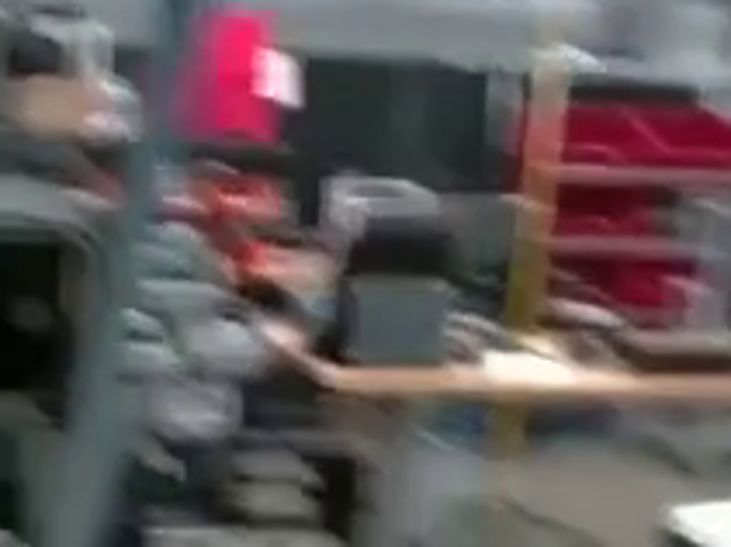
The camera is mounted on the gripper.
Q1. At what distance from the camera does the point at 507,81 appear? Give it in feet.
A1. 17.3 feet.

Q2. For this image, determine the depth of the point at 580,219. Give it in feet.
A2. 16.4 feet.

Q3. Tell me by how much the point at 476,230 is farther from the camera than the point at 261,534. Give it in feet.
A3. 7.8 feet.

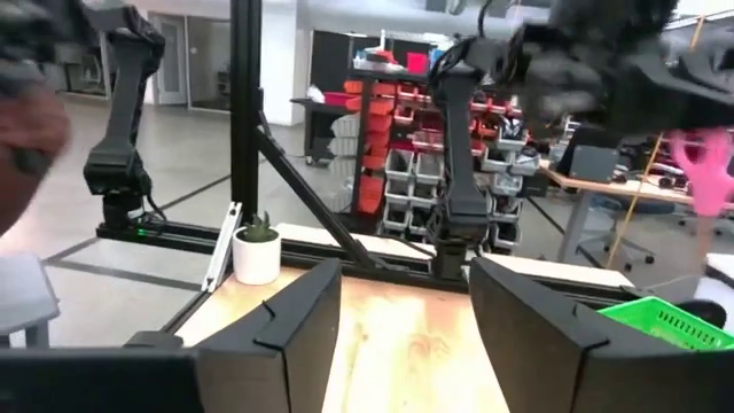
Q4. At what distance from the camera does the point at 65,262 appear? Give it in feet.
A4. 7.0 feet.

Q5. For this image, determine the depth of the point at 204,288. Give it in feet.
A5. 1.8 feet.

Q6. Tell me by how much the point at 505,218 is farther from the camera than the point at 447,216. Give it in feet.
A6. 5.3 feet.

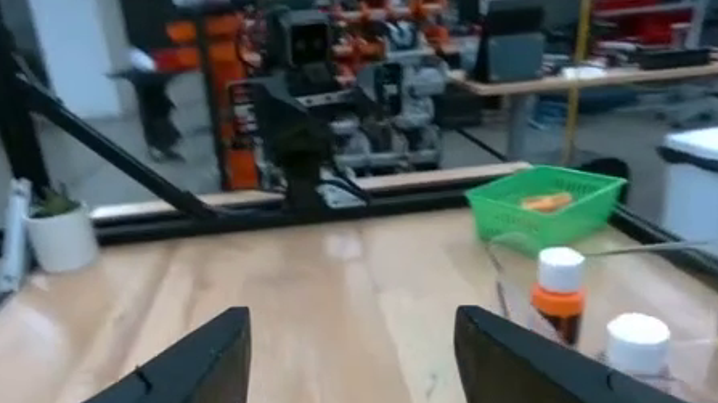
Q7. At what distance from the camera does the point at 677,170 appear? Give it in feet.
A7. 6.2 feet.

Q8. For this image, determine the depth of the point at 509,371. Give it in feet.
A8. 0.3 feet.

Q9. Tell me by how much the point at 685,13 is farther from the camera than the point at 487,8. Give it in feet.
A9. 6.8 feet.

